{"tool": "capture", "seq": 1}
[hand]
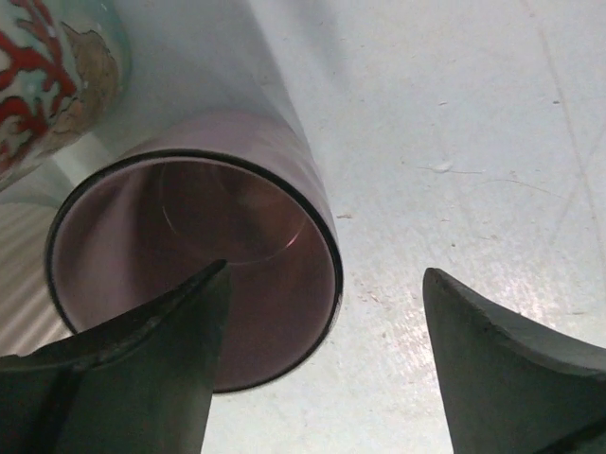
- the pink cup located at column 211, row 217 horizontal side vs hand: left
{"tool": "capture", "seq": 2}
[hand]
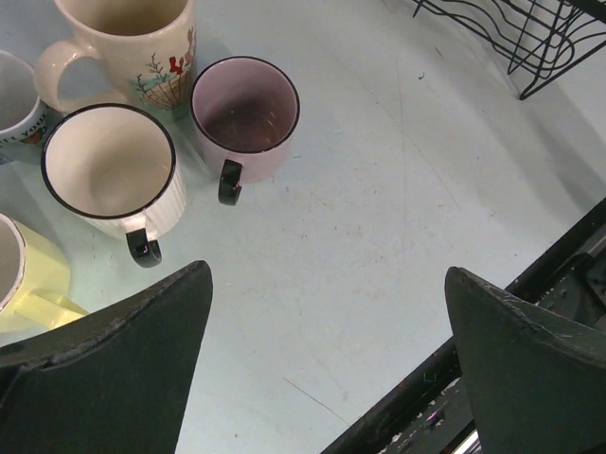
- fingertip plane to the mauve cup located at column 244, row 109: 26.8 cm
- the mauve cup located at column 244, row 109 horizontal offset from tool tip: left: 8.3 cm
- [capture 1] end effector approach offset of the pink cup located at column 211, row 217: 5.4 cm
